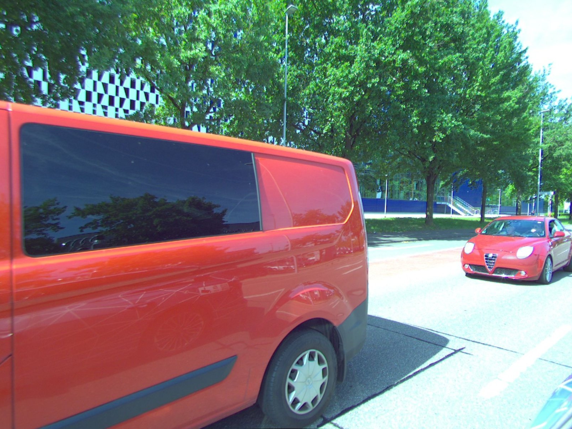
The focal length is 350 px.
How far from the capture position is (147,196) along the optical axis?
86.0 inches

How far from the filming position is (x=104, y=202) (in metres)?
1.84

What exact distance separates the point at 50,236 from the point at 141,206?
1.36ft

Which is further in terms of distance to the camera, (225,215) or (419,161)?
(419,161)

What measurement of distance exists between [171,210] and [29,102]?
776mm

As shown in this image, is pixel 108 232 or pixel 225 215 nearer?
pixel 108 232

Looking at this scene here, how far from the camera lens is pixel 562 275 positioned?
27.5 feet

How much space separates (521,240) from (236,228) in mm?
7736

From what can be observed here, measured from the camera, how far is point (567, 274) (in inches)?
339

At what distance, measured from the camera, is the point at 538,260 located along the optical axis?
737cm

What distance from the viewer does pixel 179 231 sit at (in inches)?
75.0

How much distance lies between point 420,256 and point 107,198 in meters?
11.3

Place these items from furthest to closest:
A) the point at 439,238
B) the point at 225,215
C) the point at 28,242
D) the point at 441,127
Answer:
the point at 439,238, the point at 441,127, the point at 225,215, the point at 28,242

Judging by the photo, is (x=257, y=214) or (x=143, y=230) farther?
(x=257, y=214)

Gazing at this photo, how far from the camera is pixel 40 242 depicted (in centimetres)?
150

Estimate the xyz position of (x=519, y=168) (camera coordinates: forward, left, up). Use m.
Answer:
(33.49, -22.07, 4.21)

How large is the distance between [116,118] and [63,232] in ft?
2.03

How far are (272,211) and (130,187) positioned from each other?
888mm

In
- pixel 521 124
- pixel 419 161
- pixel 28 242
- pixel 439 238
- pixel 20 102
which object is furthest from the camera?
pixel 419 161

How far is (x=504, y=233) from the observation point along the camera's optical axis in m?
9.50

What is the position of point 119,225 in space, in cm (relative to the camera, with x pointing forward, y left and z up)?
(185, 87, -5)

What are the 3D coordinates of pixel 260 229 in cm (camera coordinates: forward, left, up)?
(222, 16, -9)

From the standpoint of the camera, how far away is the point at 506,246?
303 inches
